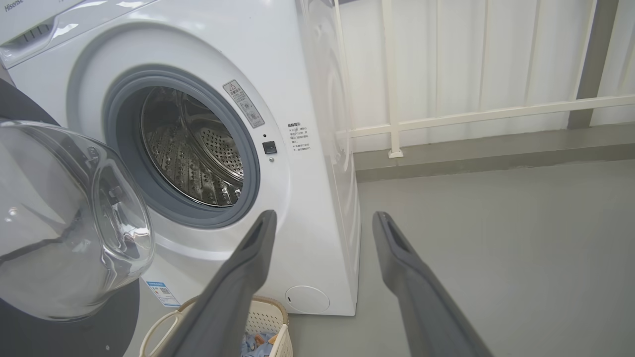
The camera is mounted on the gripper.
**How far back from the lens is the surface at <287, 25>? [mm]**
312 mm.

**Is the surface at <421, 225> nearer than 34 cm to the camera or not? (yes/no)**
No.

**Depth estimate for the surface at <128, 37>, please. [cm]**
37 cm.

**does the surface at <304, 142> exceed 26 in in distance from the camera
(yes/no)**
No.

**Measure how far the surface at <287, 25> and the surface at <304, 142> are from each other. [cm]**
16 cm.

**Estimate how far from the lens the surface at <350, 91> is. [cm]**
106 cm.

